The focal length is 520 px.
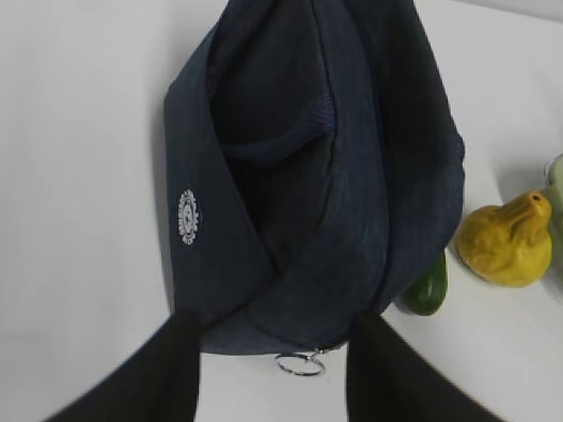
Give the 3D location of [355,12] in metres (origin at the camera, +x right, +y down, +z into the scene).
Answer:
(0.042, -0.113, 0.297)

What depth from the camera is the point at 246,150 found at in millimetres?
281

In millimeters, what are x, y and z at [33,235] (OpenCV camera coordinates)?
(-162, 16, 341)

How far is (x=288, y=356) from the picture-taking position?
1.189 ft

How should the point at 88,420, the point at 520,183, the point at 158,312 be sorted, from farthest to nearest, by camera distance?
1. the point at 520,183
2. the point at 158,312
3. the point at 88,420

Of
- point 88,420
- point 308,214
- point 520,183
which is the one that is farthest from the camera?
point 520,183

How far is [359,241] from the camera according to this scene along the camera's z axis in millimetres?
238

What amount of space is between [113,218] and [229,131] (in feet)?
0.393

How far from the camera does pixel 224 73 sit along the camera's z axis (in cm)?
31.7

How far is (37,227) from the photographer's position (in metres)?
0.345

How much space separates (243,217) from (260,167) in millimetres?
28

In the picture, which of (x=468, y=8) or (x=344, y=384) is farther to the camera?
(x=468, y=8)

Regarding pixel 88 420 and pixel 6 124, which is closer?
pixel 88 420

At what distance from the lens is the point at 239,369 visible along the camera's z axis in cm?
34.9

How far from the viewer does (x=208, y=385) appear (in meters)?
0.337

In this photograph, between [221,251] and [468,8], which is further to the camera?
[468,8]

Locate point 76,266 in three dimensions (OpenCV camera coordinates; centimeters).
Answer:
(-13.4, 3.6, 34.2)

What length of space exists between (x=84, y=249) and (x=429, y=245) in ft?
0.733

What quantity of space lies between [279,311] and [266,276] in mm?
19

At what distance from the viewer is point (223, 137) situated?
0.306m

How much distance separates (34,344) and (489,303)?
1.141ft

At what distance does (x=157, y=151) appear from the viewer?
1.330 ft

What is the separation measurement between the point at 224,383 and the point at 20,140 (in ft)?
0.724
